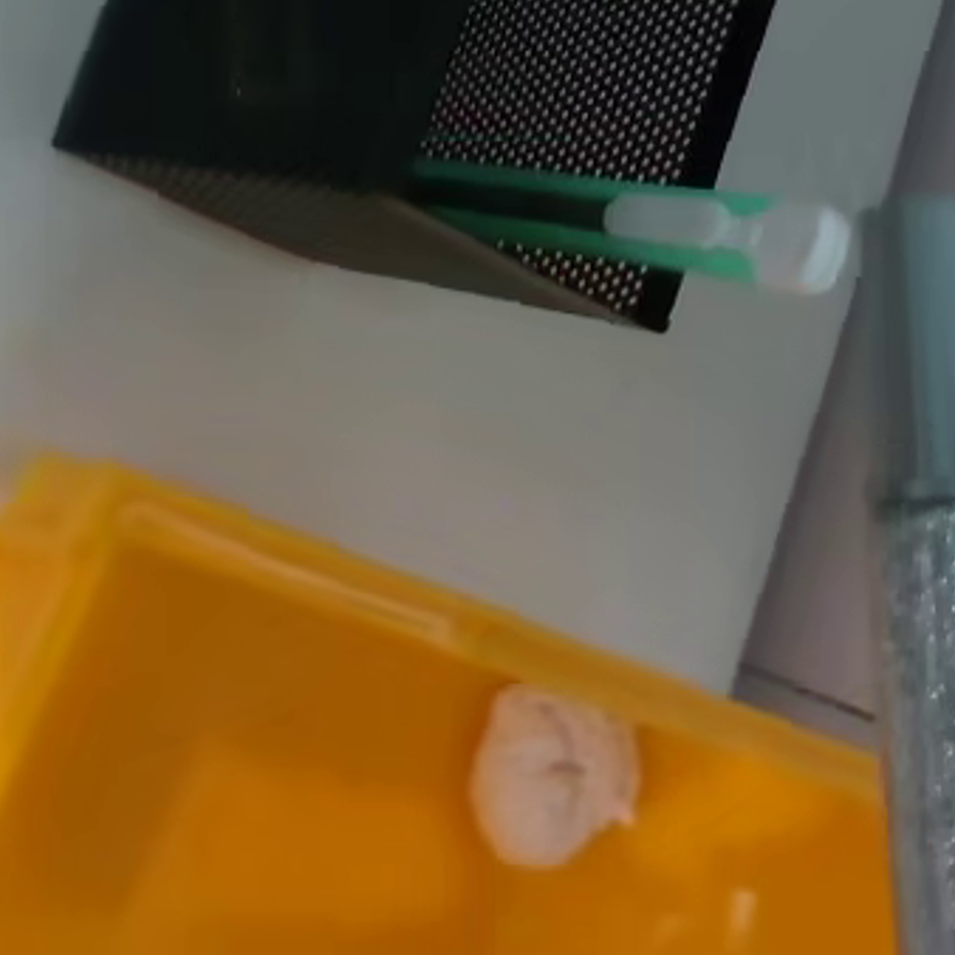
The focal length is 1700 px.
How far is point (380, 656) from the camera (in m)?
0.416
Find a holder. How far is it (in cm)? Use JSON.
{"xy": [380, 49], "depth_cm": 27.8}
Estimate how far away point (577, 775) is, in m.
0.428
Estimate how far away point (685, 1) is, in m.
0.335
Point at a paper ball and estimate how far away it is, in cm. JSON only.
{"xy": [555, 775], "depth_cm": 42.8}
